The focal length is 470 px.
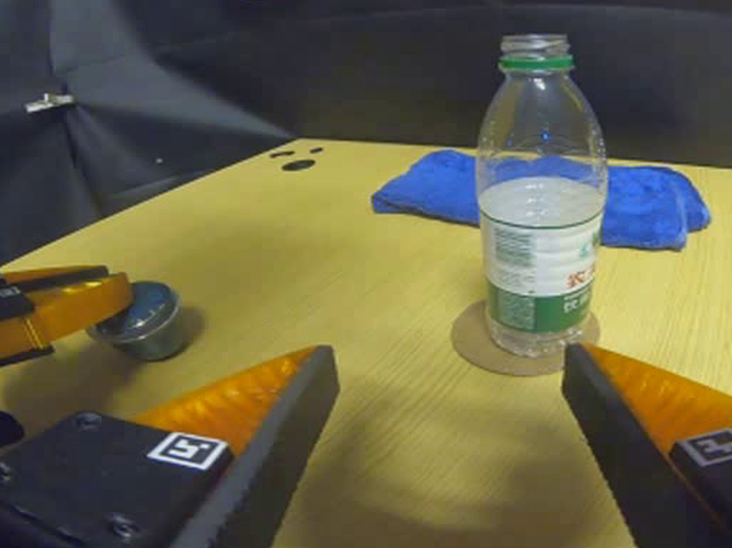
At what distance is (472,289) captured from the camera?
1.206 feet

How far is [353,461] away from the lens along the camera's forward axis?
0.244 meters

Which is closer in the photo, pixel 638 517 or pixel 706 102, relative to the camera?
pixel 638 517

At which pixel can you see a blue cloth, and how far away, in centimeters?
(641, 199), 39.4 centimeters

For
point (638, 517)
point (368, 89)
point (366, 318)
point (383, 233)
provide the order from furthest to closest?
point (368, 89) > point (383, 233) > point (366, 318) > point (638, 517)

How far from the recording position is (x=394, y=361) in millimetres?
312

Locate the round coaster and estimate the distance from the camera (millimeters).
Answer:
(479,348), 303 millimeters

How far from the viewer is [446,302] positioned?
1.179ft

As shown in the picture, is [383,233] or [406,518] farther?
[383,233]

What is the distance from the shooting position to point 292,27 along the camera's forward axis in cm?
64.8

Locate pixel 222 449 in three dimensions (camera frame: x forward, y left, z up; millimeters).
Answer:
(90, 31, -42)

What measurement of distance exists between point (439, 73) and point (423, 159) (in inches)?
5.87

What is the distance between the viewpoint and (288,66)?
707 millimetres

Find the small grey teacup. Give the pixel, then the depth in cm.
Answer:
(152, 335), 32.0 cm

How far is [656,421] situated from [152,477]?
112mm

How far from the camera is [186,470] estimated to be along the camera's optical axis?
0.081m

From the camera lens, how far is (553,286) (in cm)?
23.1

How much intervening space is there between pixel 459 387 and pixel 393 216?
0.281 meters

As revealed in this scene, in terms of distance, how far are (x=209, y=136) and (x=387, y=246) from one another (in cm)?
60.0

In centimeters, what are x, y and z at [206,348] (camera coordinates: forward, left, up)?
(36.2, 12.9, -7.0)

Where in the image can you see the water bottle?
(542, 218)
